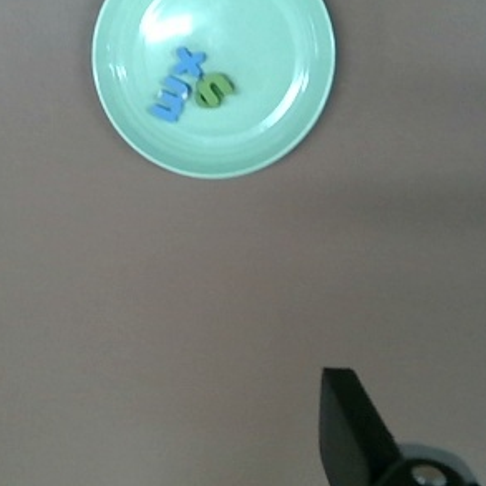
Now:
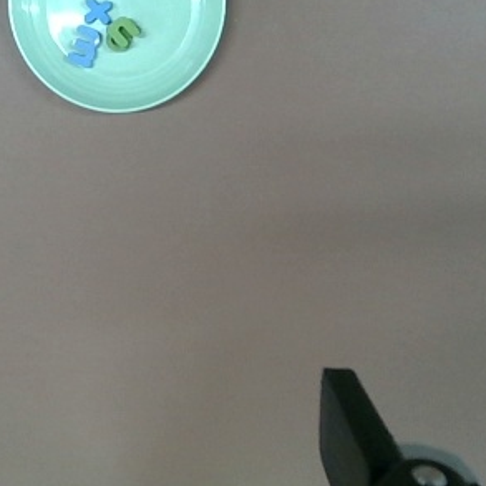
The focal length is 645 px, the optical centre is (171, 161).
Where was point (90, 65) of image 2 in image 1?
[174, 120]
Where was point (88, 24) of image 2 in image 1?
[177, 75]
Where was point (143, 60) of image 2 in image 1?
[233, 121]
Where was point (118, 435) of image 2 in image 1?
out of view
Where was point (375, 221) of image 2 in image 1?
[471, 326]
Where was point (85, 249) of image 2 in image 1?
[145, 311]
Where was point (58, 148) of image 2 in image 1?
[129, 202]
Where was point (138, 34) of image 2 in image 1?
[231, 91]
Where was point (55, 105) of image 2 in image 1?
[131, 157]
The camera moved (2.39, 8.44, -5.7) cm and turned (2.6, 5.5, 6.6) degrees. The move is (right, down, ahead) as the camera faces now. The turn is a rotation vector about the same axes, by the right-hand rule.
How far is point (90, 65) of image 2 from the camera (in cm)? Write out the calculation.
In image 1: (174, 120)
Lens distortion: small
Corrected for the turn = (174, 120) rotated by (-2.6, -5.5, -6.6) degrees = (109, 153)
Shift in y = 153 - 65 = 88 px
Pixels from centre = 153 - 161 = -8 px
Depth = (focal length * move down - pixels from centre * move ahead) / shift = (645 * 8.44 - (-8) * (-5.7)) / 88 = (5443.8 - 45.6) / 88 = 5398.2 / 88 = 61.3 cm
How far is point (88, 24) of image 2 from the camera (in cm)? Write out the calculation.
In image 1: (177, 75)
Lens distortion: small
Corrected for the turn = (177, 75) rotated by (-2.6, -5.5, -6.6) degrees = (107, 108)
Shift in y = 108 - 24 = 84 px
Pixels from centre = 108 - 161 = -53 px
Depth = (focal length * move down - pixels from centre * move ahead) / shift = (645 * 8.44 - (-53) * (-5.7)) / 84 = (5443.8 - 302.1) / 84 = 5141.7 / 84 = 61.2 cm
